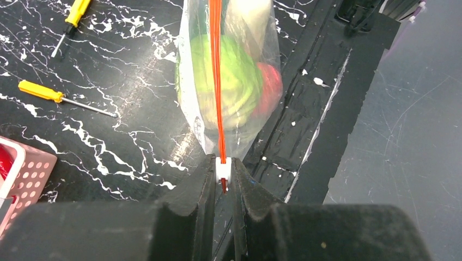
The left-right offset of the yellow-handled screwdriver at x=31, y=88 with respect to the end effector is 0.32 m to the left.
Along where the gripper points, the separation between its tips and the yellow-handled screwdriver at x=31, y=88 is 0.21 m.
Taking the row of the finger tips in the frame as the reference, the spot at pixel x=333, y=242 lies below it.
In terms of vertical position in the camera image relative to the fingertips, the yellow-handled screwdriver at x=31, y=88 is further up.
